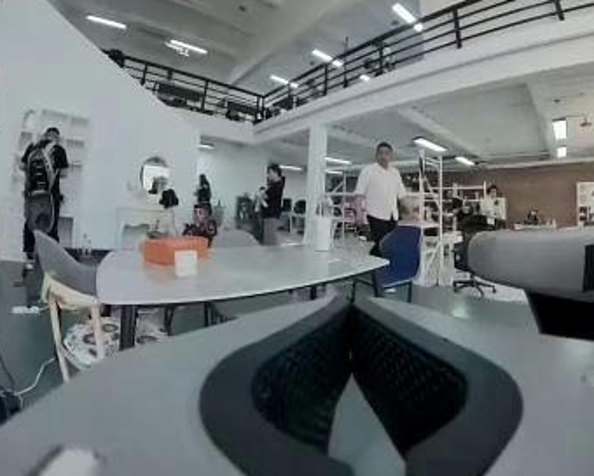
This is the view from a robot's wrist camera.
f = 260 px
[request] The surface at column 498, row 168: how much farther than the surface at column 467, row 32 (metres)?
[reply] around 3.75 meters
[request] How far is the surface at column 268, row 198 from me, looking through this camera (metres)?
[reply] around 3.68 meters
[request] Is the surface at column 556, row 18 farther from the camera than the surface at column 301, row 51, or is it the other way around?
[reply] the surface at column 301, row 51
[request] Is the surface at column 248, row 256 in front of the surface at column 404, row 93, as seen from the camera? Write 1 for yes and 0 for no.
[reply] 1
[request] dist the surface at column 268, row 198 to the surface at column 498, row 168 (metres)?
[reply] around 6.55 meters
